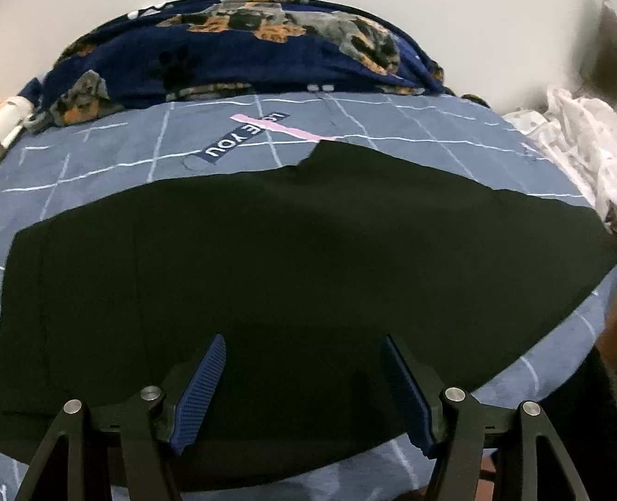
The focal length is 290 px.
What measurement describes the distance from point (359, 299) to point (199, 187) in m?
0.118

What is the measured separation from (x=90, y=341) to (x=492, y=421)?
0.168m

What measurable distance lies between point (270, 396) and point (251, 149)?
0.777ft

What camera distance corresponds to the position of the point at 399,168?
0.837ft

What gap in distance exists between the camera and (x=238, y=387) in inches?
4.47

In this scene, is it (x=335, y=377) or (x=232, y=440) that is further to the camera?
(x=335, y=377)

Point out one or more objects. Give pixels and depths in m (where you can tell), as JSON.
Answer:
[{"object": "white patterned cloth", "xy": [588, 133]}, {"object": "black pants", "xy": [291, 263]}, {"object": "blue checked bedspread", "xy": [124, 170], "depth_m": 0.232}, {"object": "dark blue dog-print blanket", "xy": [245, 50], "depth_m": 0.330}]

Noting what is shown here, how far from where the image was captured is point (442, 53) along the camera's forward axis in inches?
23.24

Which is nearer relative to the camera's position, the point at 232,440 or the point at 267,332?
the point at 232,440

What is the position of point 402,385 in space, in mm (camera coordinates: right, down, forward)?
(32, 44, 83)

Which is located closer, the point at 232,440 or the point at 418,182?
the point at 232,440

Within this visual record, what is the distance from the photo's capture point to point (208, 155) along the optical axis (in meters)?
0.261

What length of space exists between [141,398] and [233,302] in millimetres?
73

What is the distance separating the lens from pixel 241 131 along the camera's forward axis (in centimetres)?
29.6

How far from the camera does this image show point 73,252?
0.126 meters

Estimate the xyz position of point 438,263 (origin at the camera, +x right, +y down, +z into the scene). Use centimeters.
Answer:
(9.0, 0.8, 18.3)

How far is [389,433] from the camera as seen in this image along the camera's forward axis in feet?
0.381

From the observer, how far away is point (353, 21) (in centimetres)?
38.5
